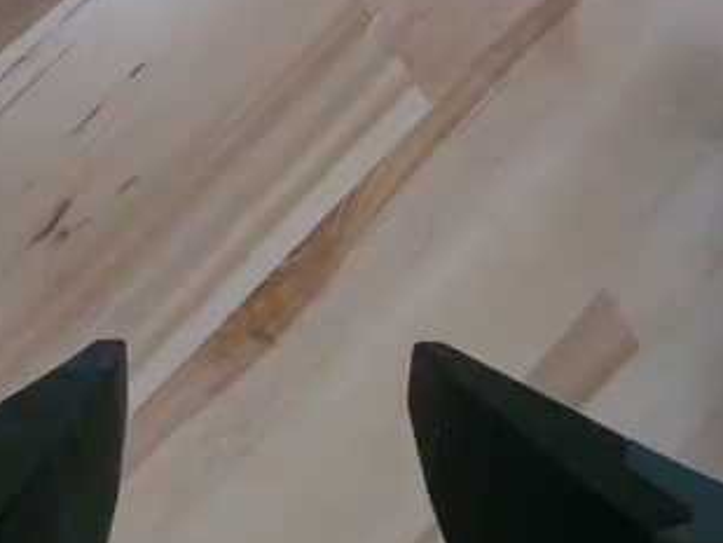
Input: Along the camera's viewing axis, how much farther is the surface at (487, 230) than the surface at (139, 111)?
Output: 6.9 cm.
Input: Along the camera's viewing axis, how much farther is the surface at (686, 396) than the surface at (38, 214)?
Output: 14.6 cm.
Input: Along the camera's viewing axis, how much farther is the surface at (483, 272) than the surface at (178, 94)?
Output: 6.5 cm.
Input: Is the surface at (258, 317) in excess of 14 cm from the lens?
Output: Yes.
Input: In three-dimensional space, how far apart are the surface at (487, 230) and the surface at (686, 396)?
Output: 12.1 cm.
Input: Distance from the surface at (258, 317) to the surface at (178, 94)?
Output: 6.3 cm.
